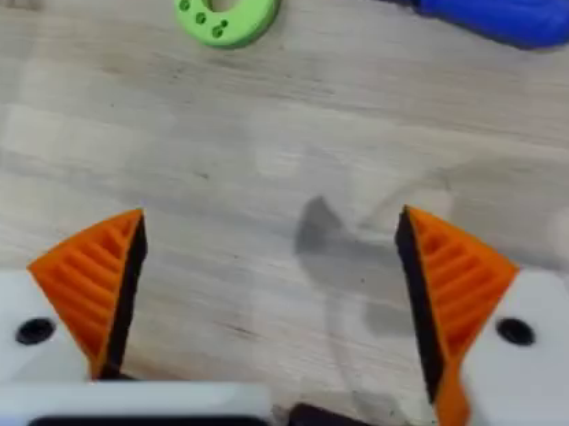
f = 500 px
From where the picture was taken, the spot at pixel 241,158 is about 431 millimeters away.
The distance between the lens and the spot at pixel 270,14 is 408 millimeters.
Relative to the camera, the spot at pixel 347,407 sits at a depth of 424 millimeters.
From the viewpoint of this photo, the spot at pixel 262,41 is 421 millimeters away.
The spot at pixel 359,318 sits 416 millimeters from the camera.
Relative to the camera, the spot at pixel 568,180 sits at a depth of 375 millimeters.
The range from the camera to the spot at pixel 376,365 is 416 millimeters.
